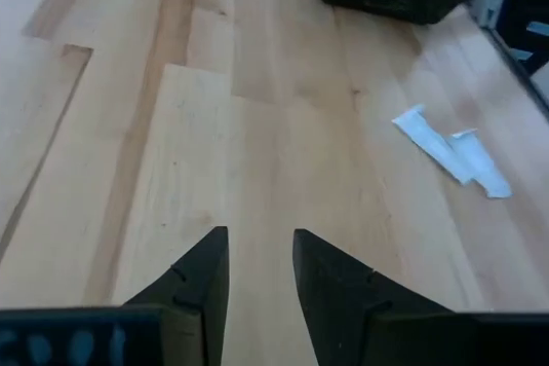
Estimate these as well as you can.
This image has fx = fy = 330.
In order to align with the white strip at column 412, row 123, should the arm translate left or right? Right
Robot self-check: advance 5 centimeters in gripper direction; still short of the white strip at column 412, row 123? (yes/no) Yes
How much do I need to move up or down, in my own frame, to center the gripper on the white strip at column 412, row 123? I need it in cm. Up 1.6 centimeters
